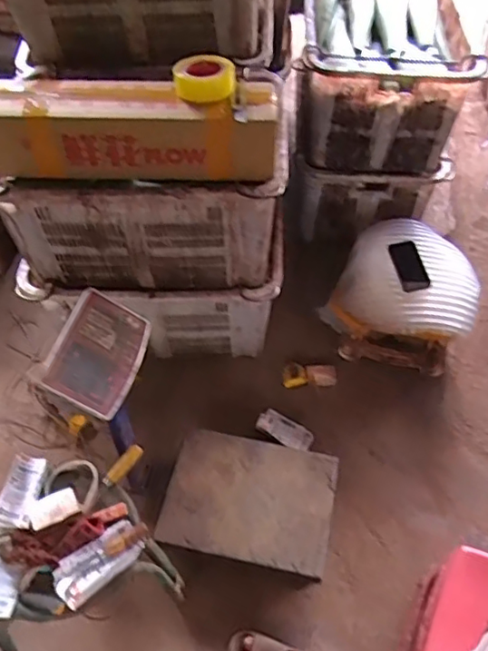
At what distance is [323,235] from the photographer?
213.4cm

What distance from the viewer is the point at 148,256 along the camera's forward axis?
142.9 centimetres

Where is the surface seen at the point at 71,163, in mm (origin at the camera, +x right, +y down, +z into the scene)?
(-367, -344, 1241)

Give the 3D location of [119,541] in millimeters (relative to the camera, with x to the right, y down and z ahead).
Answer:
(-239, 415, 1143)

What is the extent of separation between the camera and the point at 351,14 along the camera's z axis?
1.914 meters

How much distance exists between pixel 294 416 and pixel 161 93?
0.975 metres

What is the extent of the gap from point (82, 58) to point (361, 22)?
3.106ft

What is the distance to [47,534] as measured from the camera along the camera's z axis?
1.135 meters

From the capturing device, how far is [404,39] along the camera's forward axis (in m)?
1.917

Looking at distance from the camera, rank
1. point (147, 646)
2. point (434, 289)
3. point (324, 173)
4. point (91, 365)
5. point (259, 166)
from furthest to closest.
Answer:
point (324, 173) > point (434, 289) > point (147, 646) > point (259, 166) > point (91, 365)

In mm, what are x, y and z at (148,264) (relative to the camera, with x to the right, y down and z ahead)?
(-239, -152, 1459)

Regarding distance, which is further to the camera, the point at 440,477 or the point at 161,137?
the point at 440,477

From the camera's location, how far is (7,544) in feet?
3.700

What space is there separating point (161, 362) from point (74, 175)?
651mm

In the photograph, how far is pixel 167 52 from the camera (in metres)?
1.548

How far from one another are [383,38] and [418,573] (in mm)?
1698

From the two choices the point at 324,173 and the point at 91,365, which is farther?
the point at 324,173

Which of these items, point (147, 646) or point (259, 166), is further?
point (147, 646)

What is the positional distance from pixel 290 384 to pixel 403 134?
0.860 meters

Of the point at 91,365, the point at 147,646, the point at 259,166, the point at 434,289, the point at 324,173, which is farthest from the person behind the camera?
the point at 324,173

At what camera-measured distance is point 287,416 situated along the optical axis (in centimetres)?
172.3

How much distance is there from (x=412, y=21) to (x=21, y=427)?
6.368ft

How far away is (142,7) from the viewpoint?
1417 millimetres
